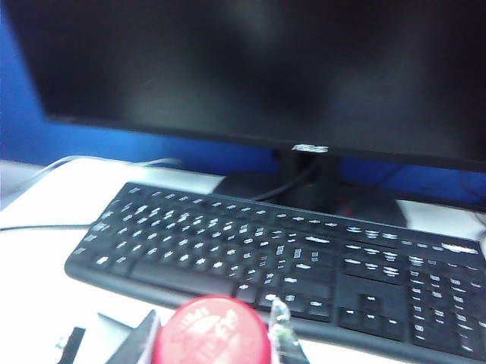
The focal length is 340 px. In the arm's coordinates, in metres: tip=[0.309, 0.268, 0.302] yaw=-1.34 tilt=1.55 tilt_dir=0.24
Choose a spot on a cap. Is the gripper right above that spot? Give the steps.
Cap: pixel (210, 331)
Going straight down, the gripper lands at: (215, 315)
Offset right in the picture ≈ -0.001 m
Offset up in the picture ≈ -0.008 m
Picture right, in the arm's axes = (cos(yaw), sin(yaw)) = (cos(-1.34), sin(-1.34)) = (0.229, -0.973)
Picture up, in the arm's axes = (-sin(yaw), cos(yaw)) = (0.973, 0.229)
Move = offset right × picture right + offset up × picture up = -0.001 × (0.229, -0.973) + (-0.008) × (0.973, 0.229) = (-0.008, -0.001) m
New position = tip + move = (0.309, 0.268) + (-0.008, -0.001) = (0.301, 0.267) m
Distance to move = √((-0.008)² + (-0.001)²) = 0.008 m
Lined up (within 0.02 m)? 0.008 < 0.02, so yes
